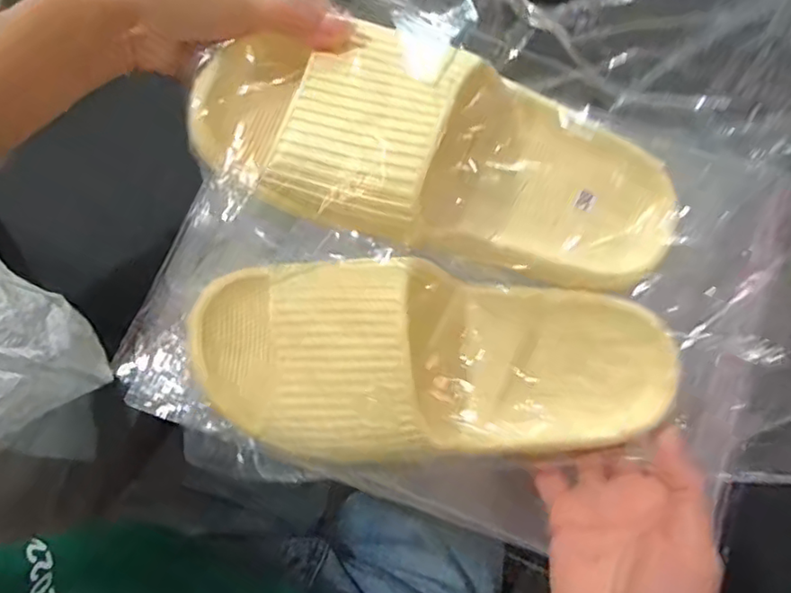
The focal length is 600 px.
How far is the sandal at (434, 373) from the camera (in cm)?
30.3
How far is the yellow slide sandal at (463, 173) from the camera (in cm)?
29.9
